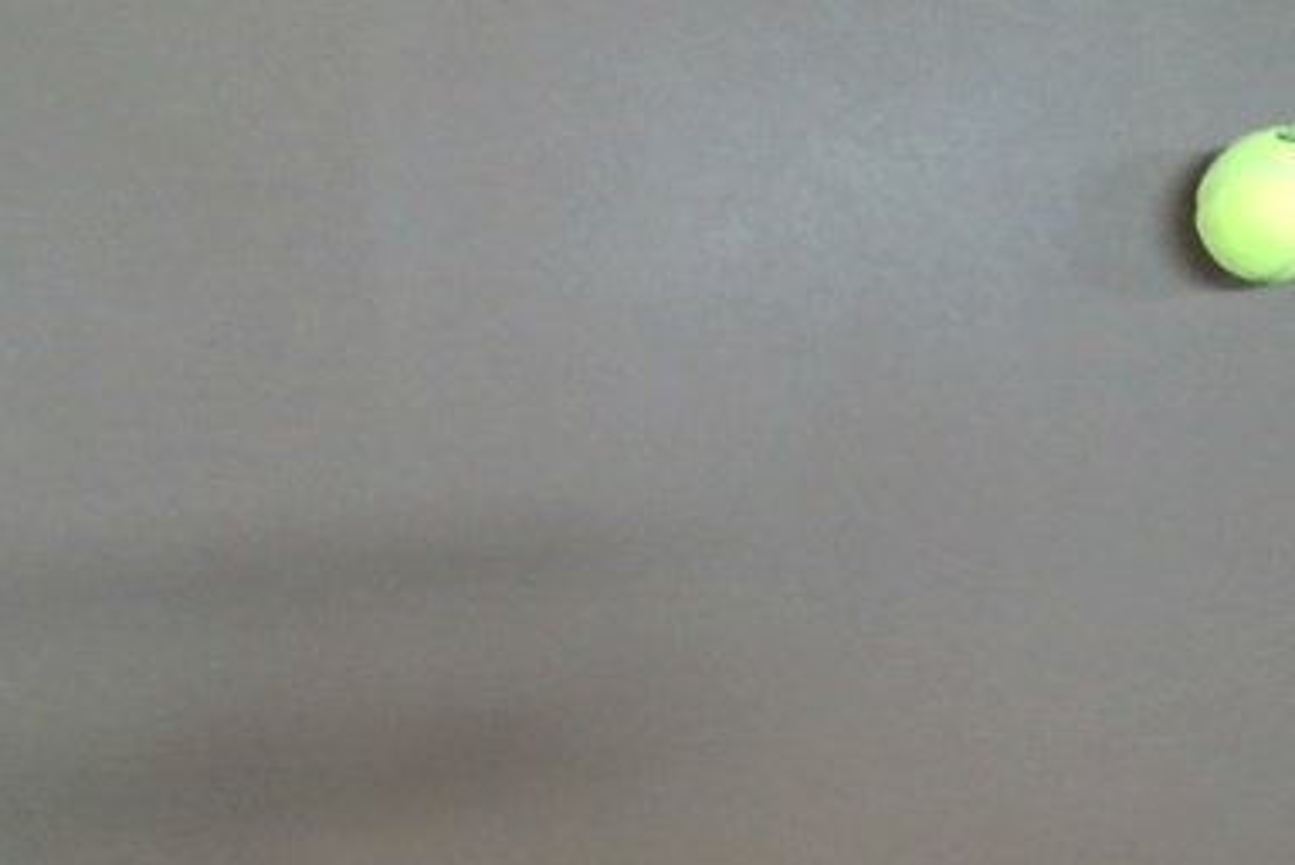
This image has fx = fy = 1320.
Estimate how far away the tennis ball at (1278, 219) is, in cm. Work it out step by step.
Physical size ≈ 6.6 cm
Endpoints: (1278, 127), (1278, 279)
Size in the image = 279 - 127 = 152 px
Distance from the camera = focal length · physical size / size in the image = 1320 · 6.6 / 152 = 57.3 cm
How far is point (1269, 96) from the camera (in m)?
0.609
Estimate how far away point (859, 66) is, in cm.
60.8
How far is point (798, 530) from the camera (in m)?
0.650
